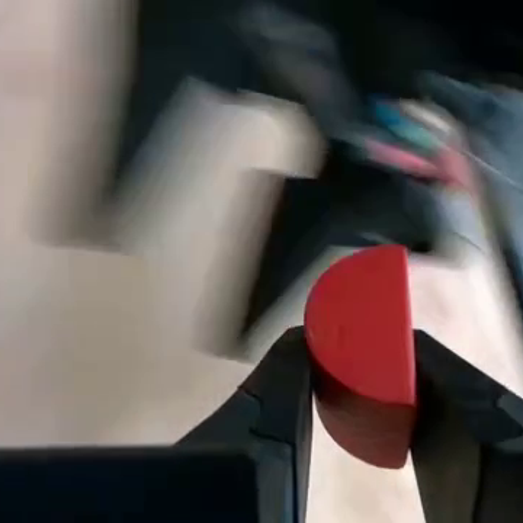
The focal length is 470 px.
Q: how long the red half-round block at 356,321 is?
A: approx. 4.2 cm
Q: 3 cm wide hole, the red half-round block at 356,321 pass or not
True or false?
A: true
